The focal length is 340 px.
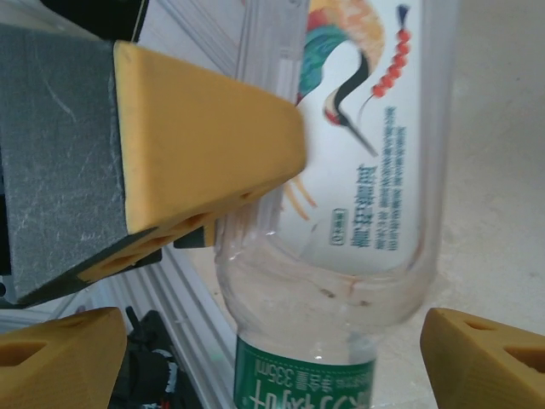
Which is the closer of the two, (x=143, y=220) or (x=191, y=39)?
(x=143, y=220)

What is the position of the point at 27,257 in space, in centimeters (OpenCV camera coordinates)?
(-4.9, 1.1, 6.7)

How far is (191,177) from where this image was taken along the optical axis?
63 mm

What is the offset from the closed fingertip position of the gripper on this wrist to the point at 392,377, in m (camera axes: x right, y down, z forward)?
(0.116, 0.134, 0.224)

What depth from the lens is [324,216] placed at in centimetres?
7.5

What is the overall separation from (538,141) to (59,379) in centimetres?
41.8

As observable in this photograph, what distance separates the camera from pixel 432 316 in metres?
0.088

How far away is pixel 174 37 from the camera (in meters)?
0.544

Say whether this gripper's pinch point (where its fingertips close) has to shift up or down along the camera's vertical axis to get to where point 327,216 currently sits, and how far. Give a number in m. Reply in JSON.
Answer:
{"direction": "up", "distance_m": 0.031}

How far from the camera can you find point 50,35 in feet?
0.213

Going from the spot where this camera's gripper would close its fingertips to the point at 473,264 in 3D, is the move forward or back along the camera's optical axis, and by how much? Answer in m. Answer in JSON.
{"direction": "forward", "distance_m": 0.225}

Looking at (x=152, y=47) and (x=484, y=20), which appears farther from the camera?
(x=152, y=47)

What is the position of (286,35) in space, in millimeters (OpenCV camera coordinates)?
(4, -41, 81)

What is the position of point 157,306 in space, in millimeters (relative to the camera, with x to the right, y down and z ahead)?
(-182, 166, 536)

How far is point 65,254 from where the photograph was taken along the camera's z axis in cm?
6.5

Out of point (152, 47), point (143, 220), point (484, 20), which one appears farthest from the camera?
point (152, 47)

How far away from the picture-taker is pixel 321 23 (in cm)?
7.7

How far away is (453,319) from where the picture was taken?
81 millimetres

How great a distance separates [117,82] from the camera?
6.1 cm

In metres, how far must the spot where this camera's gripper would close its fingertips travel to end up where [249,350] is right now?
0.010

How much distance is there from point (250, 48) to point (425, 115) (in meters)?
0.047

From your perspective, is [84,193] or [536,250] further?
[536,250]

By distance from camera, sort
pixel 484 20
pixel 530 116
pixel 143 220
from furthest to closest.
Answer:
pixel 484 20
pixel 530 116
pixel 143 220

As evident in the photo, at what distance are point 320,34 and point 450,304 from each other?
318 millimetres

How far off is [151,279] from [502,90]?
0.565 meters

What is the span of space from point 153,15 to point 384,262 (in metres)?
0.568

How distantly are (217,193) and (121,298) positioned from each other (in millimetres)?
608
